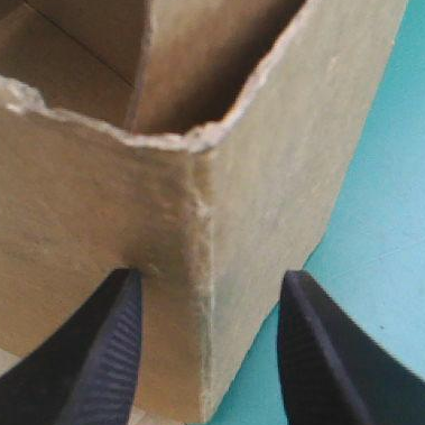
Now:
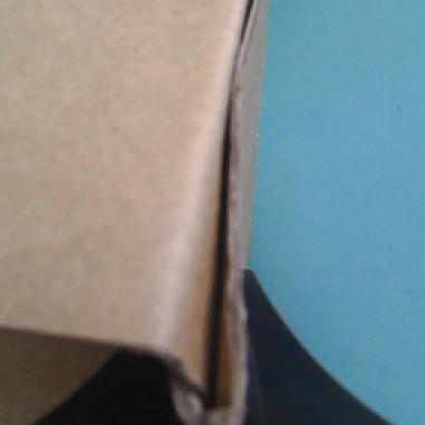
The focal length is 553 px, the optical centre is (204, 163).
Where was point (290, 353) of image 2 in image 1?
on the gripper
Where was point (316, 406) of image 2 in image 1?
on the gripper
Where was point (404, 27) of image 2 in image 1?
out of view
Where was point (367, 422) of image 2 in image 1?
on the gripper
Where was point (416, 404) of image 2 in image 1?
out of view
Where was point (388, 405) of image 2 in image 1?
out of view
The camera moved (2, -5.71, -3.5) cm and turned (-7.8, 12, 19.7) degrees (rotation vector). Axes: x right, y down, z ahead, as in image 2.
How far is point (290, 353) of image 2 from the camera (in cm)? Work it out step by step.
In image 1: it moves with the camera, so can't triangulate
Depth: about 8.6 cm
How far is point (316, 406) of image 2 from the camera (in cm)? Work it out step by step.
In image 1: it moves with the camera, so can't triangulate
Depth: about 7.1 cm
